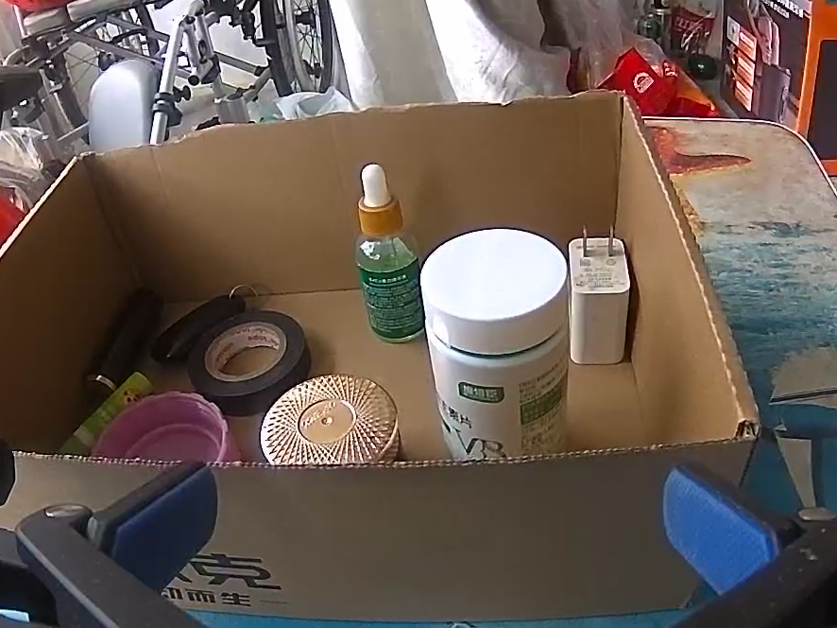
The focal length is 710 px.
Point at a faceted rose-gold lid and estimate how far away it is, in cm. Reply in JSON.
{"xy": [330, 422], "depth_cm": 29.5}
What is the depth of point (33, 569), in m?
0.074
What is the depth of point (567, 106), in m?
0.353
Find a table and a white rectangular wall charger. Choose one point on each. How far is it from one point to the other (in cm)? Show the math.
Table: at (835, 332), depth ~ 35.7 cm
White rectangular wall charger: at (601, 308), depth ~ 34.0 cm
Offset across the image ~ 14.5 cm
Depth offset = 35.7 - 34.0 = 1.7 cm
Distance = sqrt(offset across the image**2 + depth offset**2) = sqrt(14.5**2 + 1.7**2) = 14.6 cm
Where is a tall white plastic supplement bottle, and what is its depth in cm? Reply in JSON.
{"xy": [497, 356], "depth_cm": 24.7}
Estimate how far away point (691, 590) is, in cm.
23.9
